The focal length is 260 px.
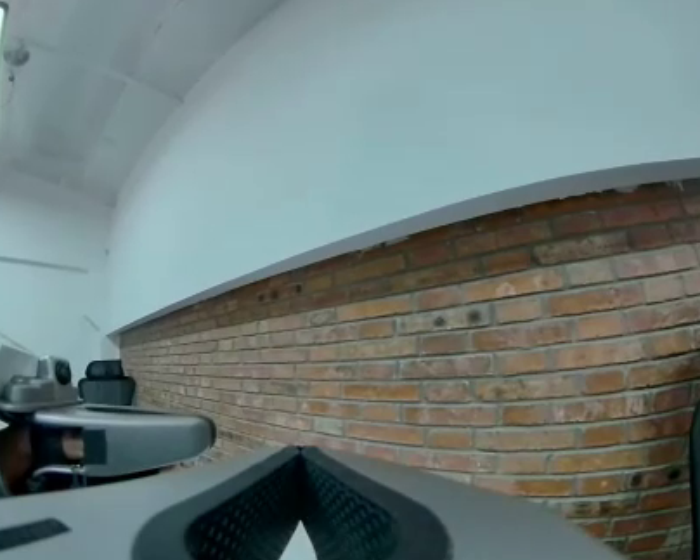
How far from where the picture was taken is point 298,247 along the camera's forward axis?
73.8 cm

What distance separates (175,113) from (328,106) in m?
1.712

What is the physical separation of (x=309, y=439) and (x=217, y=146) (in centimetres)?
133.8

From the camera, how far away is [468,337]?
604mm

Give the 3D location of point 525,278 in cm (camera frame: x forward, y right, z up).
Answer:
(56.8, 40.7, 1.5)

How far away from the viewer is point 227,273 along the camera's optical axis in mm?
897

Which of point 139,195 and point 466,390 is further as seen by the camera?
point 139,195

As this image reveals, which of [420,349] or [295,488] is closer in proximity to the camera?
[295,488]

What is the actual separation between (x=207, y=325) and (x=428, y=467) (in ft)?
3.656

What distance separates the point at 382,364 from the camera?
2.271 ft

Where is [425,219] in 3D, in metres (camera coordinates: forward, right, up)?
(0.606, 0.173, 0.140)

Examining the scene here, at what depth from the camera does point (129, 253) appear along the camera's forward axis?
5.487ft

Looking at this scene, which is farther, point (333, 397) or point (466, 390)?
point (333, 397)

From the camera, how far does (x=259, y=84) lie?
3.463 feet

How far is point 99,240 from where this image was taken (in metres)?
2.149

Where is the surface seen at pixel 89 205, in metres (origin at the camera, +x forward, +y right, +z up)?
(2.124, -2.885, 0.997)

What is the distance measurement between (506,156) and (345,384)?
2.276 feet

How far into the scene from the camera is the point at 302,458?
0.282ft

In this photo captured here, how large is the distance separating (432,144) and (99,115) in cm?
262.8

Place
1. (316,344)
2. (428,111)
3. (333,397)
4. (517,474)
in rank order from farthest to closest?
1. (316,344)
2. (333,397)
3. (428,111)
4. (517,474)

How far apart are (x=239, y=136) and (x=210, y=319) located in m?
0.856

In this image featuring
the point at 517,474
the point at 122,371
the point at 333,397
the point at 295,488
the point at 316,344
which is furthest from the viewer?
the point at 122,371

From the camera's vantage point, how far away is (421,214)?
1.909 feet
